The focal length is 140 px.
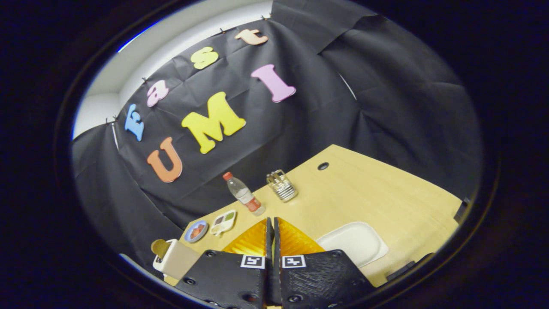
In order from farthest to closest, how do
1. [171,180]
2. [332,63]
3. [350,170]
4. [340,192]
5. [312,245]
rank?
[171,180], [332,63], [350,170], [340,192], [312,245]

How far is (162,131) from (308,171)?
1.021 metres

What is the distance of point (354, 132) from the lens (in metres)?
0.843

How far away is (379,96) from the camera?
0.523m

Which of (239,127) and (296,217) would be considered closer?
(296,217)

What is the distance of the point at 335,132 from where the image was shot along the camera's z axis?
2.801 feet

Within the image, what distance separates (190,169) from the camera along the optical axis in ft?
2.593

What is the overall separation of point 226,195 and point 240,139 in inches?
17.53

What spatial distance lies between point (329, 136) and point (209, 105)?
81.8 cm

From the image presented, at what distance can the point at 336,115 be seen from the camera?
0.814m

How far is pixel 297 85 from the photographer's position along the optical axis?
767 mm

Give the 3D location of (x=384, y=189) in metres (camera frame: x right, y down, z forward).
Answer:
(0.293, 0.104, 0.287)

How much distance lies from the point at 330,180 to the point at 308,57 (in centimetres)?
89.1

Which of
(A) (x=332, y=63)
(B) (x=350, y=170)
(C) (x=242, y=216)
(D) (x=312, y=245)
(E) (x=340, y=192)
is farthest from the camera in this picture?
(A) (x=332, y=63)

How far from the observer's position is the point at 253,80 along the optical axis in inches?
28.88

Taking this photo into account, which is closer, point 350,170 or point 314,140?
point 350,170

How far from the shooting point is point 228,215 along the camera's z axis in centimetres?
60.7

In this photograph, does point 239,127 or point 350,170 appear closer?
point 350,170

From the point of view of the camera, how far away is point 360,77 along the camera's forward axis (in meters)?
0.548

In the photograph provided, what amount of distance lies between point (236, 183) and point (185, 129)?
2.045ft

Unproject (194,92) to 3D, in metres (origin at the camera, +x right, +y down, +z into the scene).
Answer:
(-0.565, -0.494, 0.699)

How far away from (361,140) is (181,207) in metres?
1.464

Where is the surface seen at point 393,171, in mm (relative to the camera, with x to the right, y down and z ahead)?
(356, 53, 313)
